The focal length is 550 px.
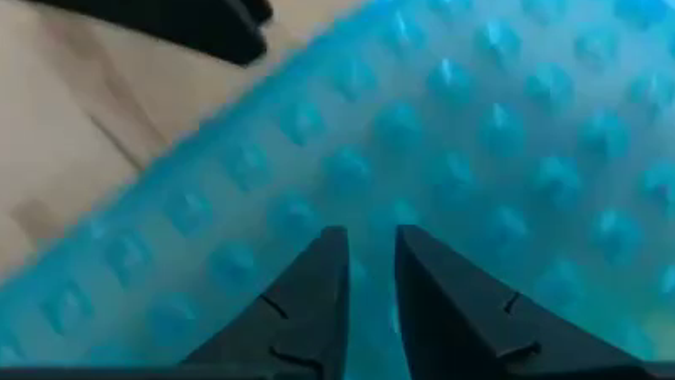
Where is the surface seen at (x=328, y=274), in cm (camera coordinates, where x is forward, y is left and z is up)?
(8.2, 0.1, -1.2)

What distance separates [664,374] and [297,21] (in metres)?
0.20

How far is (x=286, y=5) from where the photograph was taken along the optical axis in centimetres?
22.2

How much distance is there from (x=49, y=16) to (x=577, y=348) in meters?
0.24

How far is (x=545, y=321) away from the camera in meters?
0.07

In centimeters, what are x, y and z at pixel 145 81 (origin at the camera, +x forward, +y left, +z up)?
(21.5, 7.6, 4.3)

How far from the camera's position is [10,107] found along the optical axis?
0.22 metres

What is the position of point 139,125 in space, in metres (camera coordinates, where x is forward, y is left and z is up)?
(0.209, 0.076, 0.025)

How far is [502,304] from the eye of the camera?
7.4 cm

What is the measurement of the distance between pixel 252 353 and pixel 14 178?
185 millimetres

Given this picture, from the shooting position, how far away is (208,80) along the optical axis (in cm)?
21.4

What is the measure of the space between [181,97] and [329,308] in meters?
0.16

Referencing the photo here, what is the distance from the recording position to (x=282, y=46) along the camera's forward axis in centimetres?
21.6

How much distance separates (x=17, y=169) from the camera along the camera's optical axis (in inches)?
8.14

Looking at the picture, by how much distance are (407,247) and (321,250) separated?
0.052 feet

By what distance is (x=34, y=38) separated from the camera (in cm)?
22.5

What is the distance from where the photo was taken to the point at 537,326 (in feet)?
0.22

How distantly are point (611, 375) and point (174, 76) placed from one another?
20.0cm
